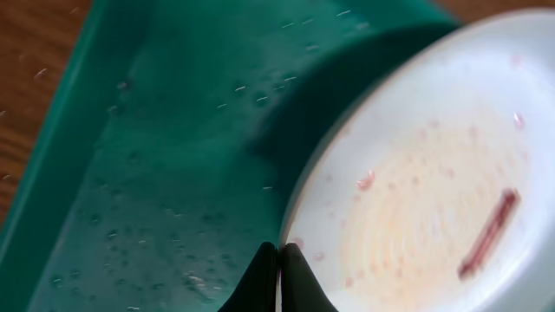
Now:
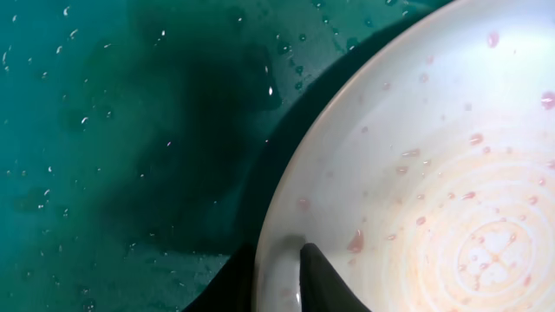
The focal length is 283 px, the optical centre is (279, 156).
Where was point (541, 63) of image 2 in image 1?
out of view
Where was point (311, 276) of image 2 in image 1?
on the gripper
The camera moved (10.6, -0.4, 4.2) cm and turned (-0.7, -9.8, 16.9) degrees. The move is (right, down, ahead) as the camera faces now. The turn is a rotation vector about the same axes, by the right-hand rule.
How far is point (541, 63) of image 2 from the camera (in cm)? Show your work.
Same point in image 1: out of view, so can't triangulate
Estimated depth: about 9.8 cm
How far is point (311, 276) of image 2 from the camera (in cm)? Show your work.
Same point in image 1: it moves with the camera, so can't triangulate
Estimated depth: about 7.3 cm
